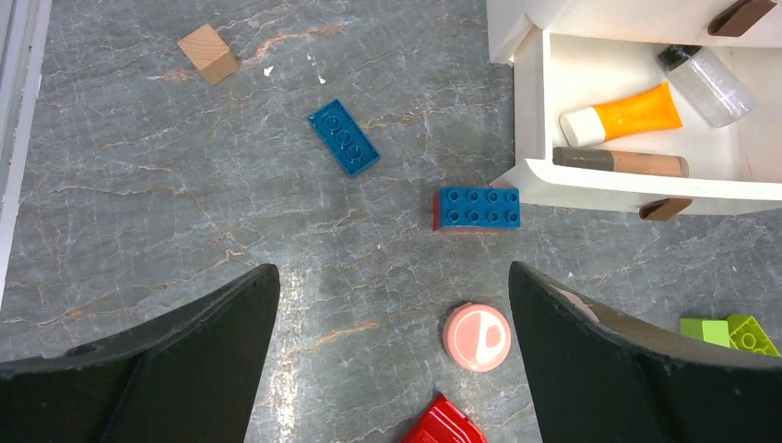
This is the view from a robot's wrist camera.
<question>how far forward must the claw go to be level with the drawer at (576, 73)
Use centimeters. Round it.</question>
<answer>26 cm</answer>
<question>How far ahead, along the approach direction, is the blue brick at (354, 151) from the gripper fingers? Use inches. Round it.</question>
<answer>7 in</answer>
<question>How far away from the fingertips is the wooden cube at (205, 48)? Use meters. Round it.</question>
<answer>0.28 m</answer>
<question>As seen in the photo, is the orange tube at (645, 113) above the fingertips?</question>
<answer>Yep</answer>
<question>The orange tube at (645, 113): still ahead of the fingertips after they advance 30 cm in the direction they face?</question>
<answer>Nope</answer>
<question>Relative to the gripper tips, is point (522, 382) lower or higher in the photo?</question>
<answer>Lower</answer>
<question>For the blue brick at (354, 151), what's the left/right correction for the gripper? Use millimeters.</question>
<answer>34 mm to the left</answer>
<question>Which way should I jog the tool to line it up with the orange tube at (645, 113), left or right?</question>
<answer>Right</answer>
